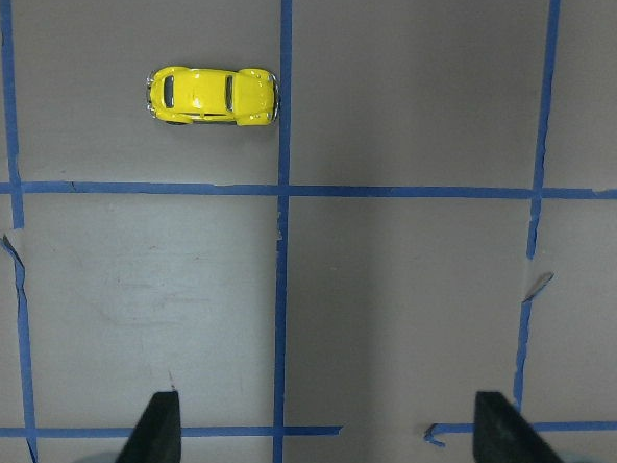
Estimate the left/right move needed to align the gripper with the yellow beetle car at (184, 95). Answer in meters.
Left: 0.10 m

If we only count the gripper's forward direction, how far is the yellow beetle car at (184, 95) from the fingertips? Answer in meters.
0.26 m

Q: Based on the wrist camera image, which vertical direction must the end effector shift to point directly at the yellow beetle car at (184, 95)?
Up

